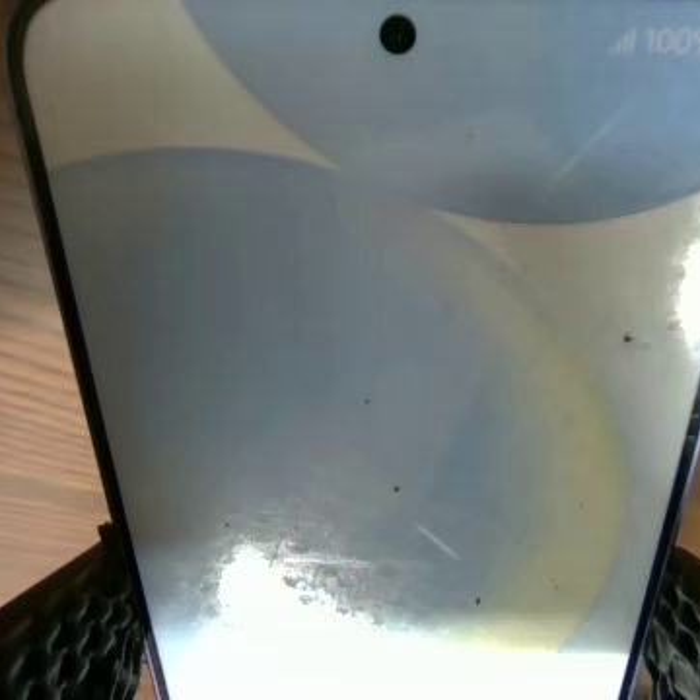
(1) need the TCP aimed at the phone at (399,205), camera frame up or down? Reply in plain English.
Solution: It's up.
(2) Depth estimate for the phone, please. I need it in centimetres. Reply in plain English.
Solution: 6.4 centimetres or so.
